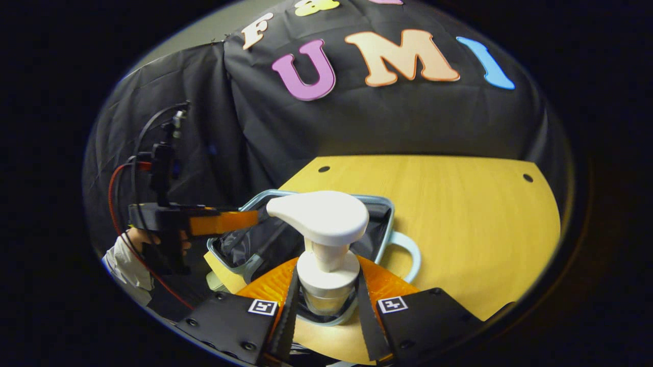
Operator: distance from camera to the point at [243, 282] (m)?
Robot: roughly 0.301 m
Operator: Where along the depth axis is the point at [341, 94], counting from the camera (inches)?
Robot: roughly 21.6 in
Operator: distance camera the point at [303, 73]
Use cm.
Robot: roughly 53.9 cm
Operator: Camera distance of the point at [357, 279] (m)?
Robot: roughly 0.104 m
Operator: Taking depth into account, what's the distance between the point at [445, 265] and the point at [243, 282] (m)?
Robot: roughly 0.462 m
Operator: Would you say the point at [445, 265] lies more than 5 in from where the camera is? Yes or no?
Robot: yes
